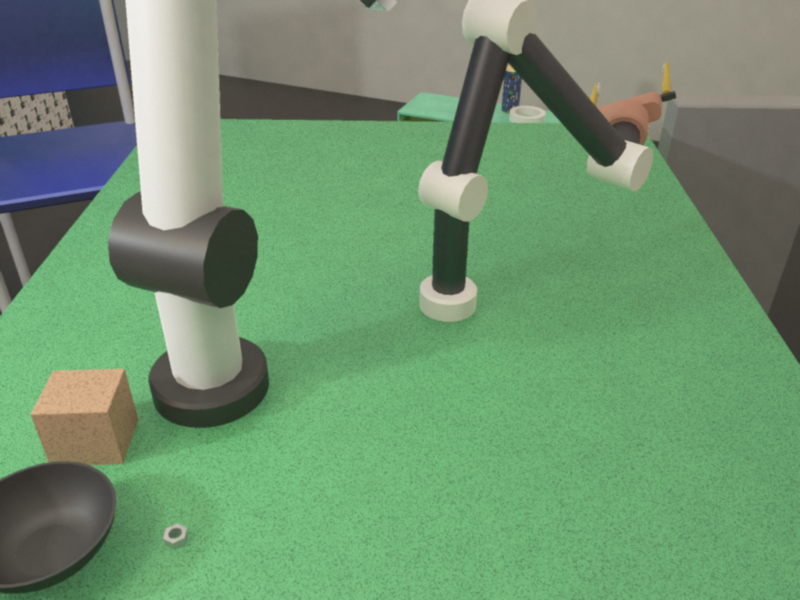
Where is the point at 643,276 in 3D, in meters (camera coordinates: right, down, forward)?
(0.351, -0.034, 1.068)

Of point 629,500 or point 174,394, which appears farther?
point 174,394

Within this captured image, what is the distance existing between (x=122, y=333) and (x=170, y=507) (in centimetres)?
30.8

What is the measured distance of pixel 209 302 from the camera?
2.360 ft

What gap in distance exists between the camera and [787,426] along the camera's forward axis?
0.82m

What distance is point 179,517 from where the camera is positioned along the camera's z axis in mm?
711

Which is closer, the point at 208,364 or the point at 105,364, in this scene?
the point at 208,364

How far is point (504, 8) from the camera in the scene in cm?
80.6

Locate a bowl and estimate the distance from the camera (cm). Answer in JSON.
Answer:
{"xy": [52, 523], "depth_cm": 69.9}

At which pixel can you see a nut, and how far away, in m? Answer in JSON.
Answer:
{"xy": [174, 532], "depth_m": 0.691}

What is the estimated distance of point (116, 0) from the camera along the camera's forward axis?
12.685 feet

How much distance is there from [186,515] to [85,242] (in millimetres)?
592

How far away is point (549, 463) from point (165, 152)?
19.21 inches

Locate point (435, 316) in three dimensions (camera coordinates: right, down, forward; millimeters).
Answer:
(46, 21, 968)

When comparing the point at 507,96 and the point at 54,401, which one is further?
the point at 507,96

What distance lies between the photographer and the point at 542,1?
3031 millimetres

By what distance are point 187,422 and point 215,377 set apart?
57 millimetres

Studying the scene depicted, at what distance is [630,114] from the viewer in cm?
99.3

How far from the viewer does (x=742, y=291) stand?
1.04 metres
